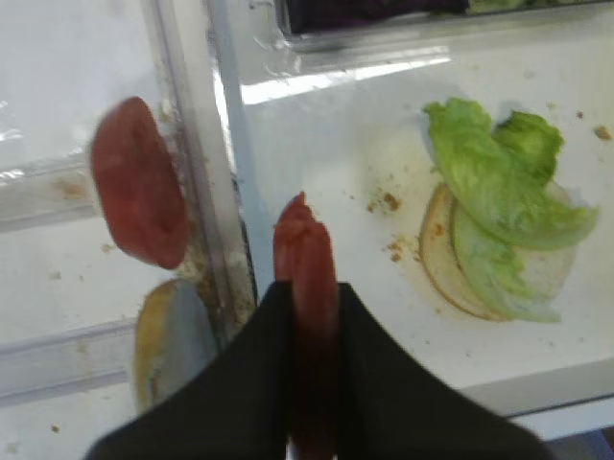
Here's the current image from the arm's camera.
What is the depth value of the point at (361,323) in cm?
9.3

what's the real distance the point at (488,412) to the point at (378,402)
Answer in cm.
1.5

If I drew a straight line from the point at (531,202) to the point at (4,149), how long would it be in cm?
28.8

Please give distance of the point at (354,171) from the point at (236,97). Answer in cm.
7.9

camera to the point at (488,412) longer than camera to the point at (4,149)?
Nope.

